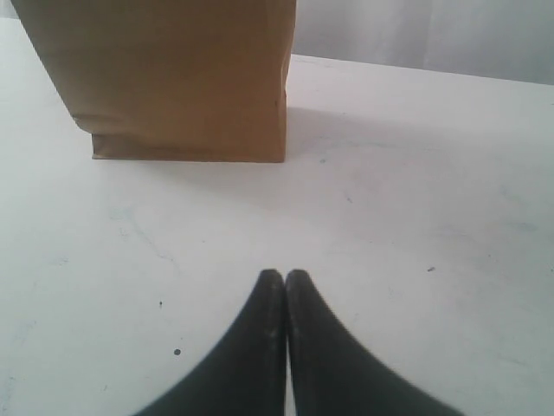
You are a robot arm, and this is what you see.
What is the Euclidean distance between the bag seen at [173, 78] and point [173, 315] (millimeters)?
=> About 217 millimeters apart.
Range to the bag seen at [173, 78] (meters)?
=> Its depth is about 0.400 meters.
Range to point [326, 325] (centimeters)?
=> 8.6 centimeters from the camera.
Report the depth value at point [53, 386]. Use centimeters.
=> Roughly 26.5 centimeters.
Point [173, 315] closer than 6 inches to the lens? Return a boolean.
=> false
